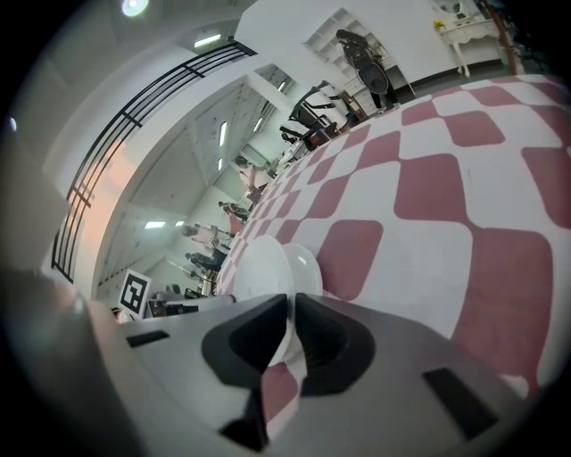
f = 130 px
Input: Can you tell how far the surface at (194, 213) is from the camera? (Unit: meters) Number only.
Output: 4.645
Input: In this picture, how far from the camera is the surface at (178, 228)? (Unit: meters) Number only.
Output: 4.160
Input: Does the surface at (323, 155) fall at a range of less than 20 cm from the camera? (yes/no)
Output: No.
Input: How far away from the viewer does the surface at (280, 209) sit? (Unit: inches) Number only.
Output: 13.8
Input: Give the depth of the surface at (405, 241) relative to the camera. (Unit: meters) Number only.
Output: 0.090
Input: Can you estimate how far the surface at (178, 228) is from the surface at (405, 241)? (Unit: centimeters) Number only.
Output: 589.6
